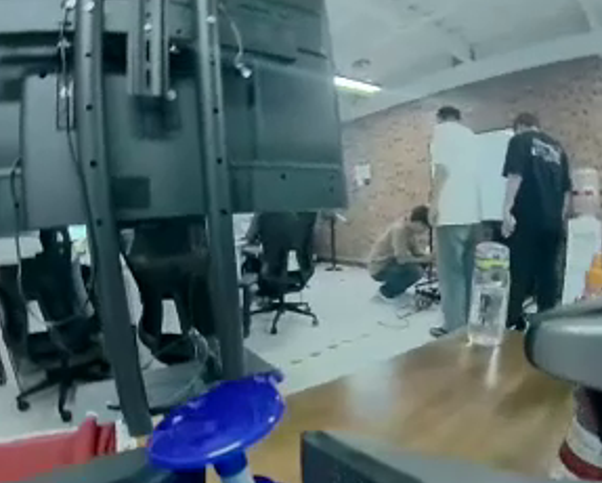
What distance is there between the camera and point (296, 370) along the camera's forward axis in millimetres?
1946

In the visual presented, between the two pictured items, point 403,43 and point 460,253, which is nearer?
point 460,253

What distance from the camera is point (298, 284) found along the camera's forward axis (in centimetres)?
270.0

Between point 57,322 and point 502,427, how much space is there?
1.81 meters

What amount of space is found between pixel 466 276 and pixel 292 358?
4.802 feet

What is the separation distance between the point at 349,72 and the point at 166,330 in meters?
4.02

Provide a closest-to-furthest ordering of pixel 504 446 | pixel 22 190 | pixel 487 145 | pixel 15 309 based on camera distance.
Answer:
pixel 504 446, pixel 22 190, pixel 15 309, pixel 487 145

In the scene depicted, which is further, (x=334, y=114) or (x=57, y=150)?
(x=334, y=114)

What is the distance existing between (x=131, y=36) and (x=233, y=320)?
1.895 ft

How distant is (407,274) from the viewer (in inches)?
136.32

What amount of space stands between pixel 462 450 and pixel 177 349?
1.34 m

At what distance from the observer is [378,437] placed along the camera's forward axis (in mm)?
317

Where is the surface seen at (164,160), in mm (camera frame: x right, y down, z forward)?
(-266, -166, 594)

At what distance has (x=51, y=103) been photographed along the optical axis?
465mm

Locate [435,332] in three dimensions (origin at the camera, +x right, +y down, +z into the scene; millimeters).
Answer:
(1134, 739, 2545)

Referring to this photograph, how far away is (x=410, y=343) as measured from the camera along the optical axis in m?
2.36

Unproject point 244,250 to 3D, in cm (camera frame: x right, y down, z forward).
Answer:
(-52.1, 8.4, 291.6)

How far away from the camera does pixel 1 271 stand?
1.17 meters

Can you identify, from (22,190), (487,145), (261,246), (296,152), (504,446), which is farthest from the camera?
(487,145)

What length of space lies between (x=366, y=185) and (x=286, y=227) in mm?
2783

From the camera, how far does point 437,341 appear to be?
58.4cm

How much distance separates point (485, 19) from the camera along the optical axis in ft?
9.69

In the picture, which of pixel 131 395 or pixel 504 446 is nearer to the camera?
pixel 504 446
